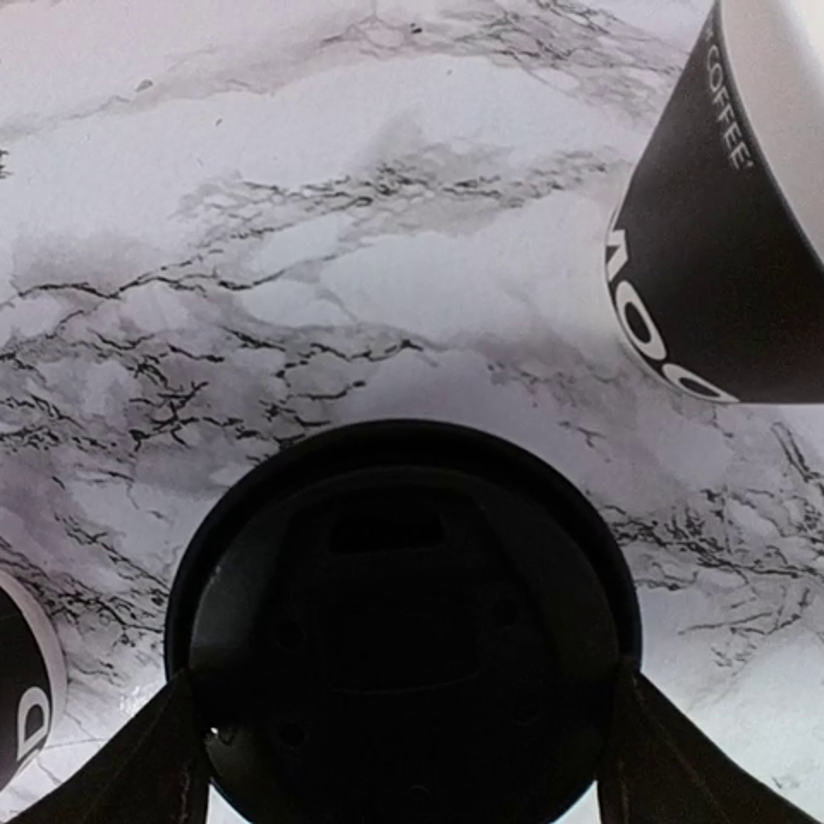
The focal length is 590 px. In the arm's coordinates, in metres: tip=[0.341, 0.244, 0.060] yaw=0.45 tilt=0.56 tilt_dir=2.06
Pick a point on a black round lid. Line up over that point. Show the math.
Black round lid: pixel (404, 618)
Spot straight below the gripper: (402, 707)
Gap right in the picture ~ 0.000 m
Gap up in the picture ~ 0.018 m
Picture right, in the arm's axes = (cos(yaw), sin(yaw)) = (cos(0.45), sin(0.45)) = (0.900, 0.435)
Picture up, in the arm's axes = (-sin(yaw), cos(yaw)) = (-0.435, 0.900)
Move = gap right * picture right + gap up * picture up = 0.000 * (0.900, 0.435) + 0.018 * (-0.435, 0.900) = (-0.008, 0.016) m
Goal = tip + move = (0.341, 0.244) + (-0.008, 0.016) = (0.333, 0.260) m
Distance to move = sqrt((-0.008)**2 + 0.016**2) = 0.018 m
Lined up before the move (within 0.02 m)? 0.018 < 0.02, so yes
